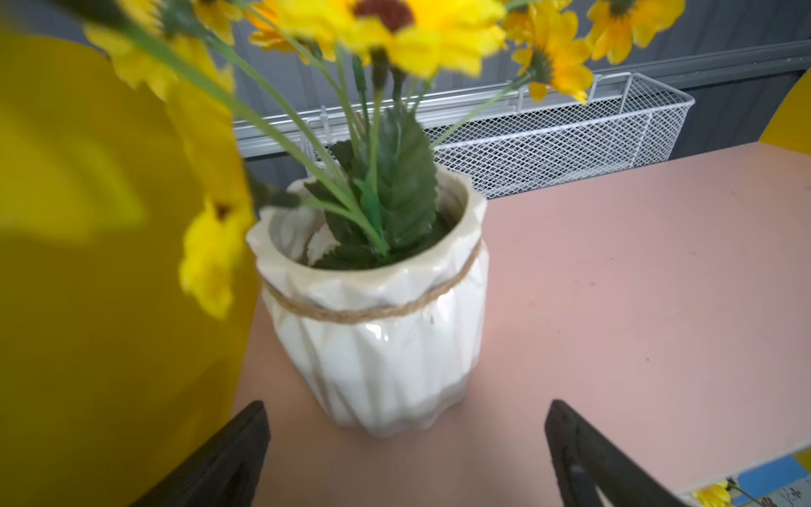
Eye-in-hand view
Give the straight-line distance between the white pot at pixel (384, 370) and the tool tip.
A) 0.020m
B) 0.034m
A
